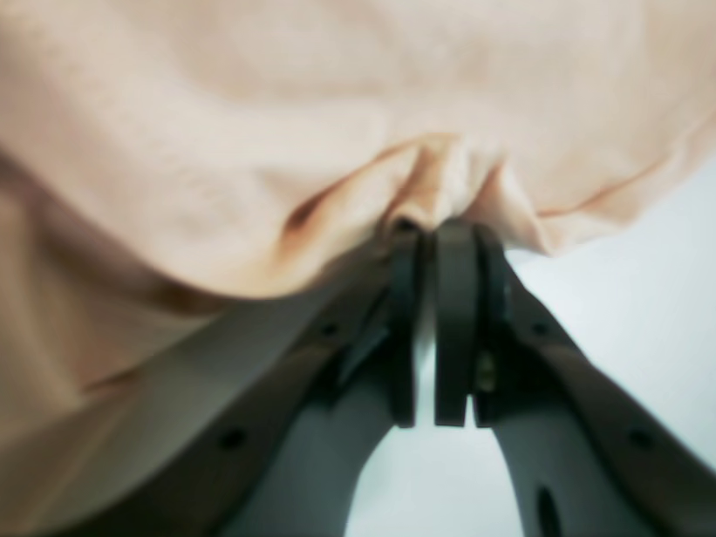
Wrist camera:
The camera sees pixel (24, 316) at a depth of four inches.
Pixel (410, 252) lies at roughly four inches from the camera.
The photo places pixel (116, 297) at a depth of four inches.
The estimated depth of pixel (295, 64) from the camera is five inches.
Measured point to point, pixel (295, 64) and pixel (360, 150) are one inch apart.
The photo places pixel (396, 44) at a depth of five inches.
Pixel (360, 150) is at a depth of five inches.
